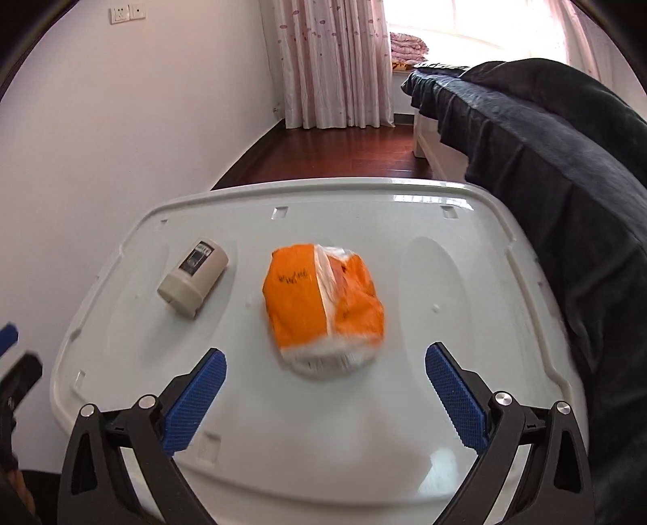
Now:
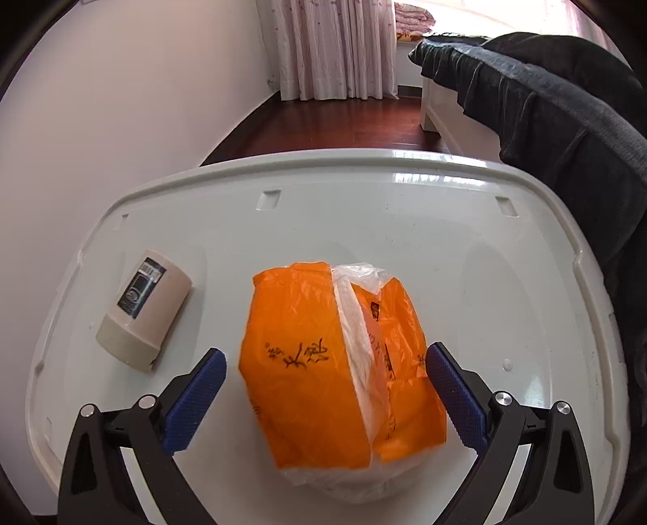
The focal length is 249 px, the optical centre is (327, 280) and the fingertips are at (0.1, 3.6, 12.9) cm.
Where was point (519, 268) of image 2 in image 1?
[451, 251]
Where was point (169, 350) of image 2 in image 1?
[208, 304]
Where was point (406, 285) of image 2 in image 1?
[365, 260]
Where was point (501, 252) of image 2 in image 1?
[438, 241]
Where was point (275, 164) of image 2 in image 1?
[283, 188]
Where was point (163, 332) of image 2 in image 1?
[207, 289]
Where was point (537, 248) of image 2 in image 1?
[470, 239]
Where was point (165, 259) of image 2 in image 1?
[213, 242]
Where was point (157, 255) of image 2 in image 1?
[208, 240]
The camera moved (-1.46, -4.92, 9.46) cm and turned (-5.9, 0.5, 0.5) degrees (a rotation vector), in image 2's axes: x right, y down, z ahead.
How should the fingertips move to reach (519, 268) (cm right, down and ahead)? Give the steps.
Match in image 1: (451, 251)
Lens distortion: too large to triangulate
Depth ≈ 15.0 cm
Right of the camera ≈ 14.8 cm
Down from the camera ≈ -0.9 cm
From the fingertips = (right, down, depth) − fingertips = (14.8, -0.9, 15.0) − (0.1, 3.6, 12.9) = (14.7, -4.5, 2.1) cm
If I closed now, would that point be between the fingertips? no
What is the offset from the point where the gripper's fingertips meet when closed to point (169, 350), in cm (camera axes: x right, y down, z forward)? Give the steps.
Match in image 1: (208, 304)
Lens distortion: too large to triangulate
Depth ≈ 14.5 cm
Right of the camera ≈ -11.1 cm
Down from the camera ≈ 5.0 cm
From the fingertips = (right, down, depth) − fingertips = (-11.1, 5.0, 14.5) − (0.1, 3.6, 12.9) = (-11.2, 1.4, 1.6) cm
If I closed now, would that point be between the fingertips? no
